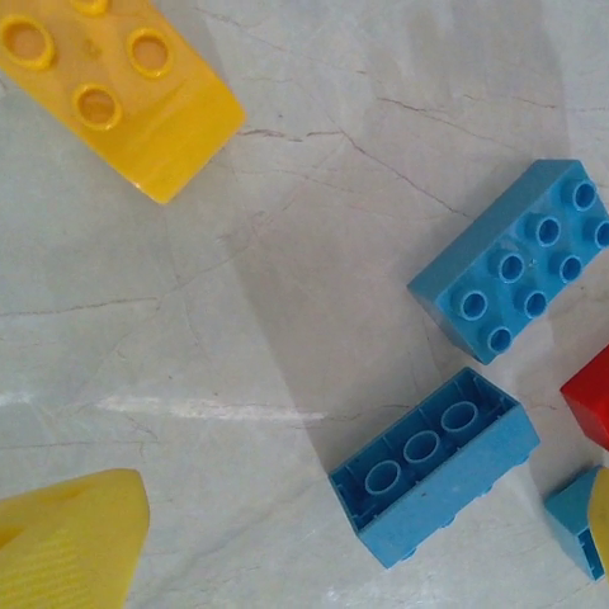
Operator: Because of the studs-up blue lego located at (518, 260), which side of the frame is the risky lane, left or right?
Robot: right
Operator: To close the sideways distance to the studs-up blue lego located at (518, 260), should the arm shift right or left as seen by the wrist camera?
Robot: right
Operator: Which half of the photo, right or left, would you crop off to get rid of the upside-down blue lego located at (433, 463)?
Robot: right
